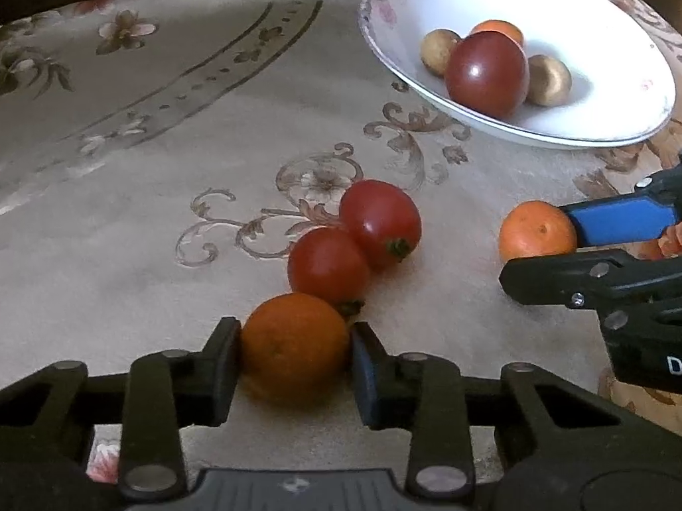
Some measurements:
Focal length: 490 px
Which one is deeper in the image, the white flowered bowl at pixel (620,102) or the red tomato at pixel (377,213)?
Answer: white flowered bowl
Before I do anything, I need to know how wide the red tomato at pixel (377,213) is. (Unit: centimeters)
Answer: 2.4
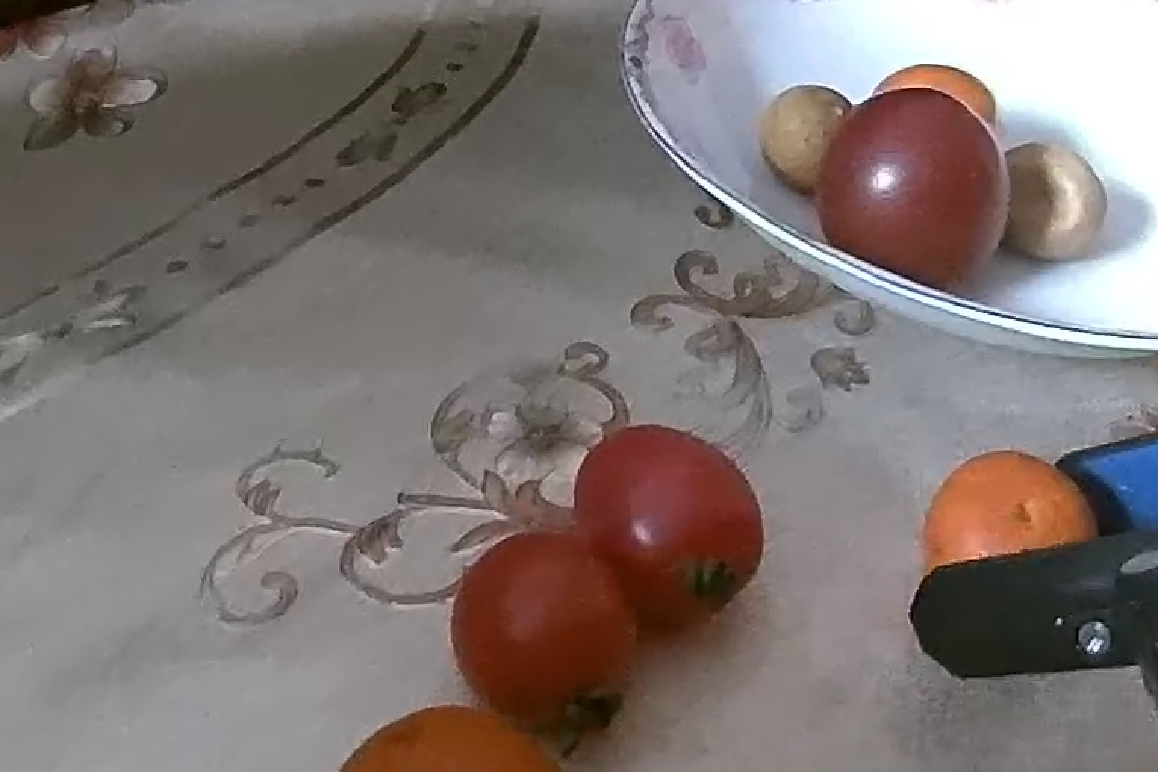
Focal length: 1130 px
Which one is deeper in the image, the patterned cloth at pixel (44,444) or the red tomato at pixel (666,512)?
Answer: patterned cloth
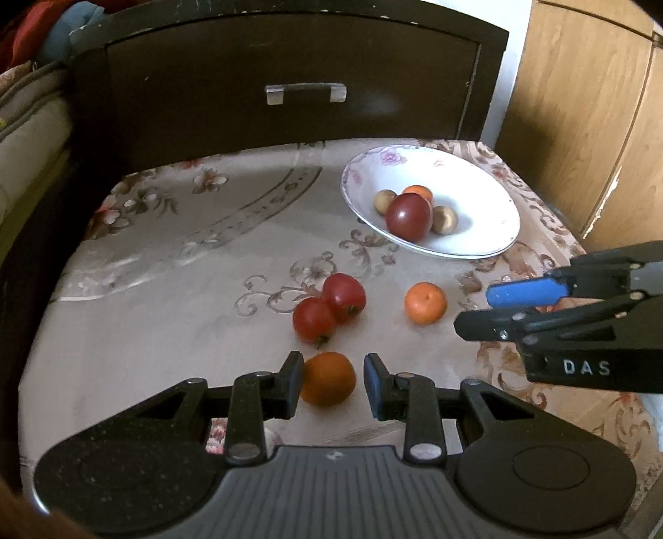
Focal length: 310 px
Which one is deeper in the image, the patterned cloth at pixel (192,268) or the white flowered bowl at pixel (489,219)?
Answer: white flowered bowl
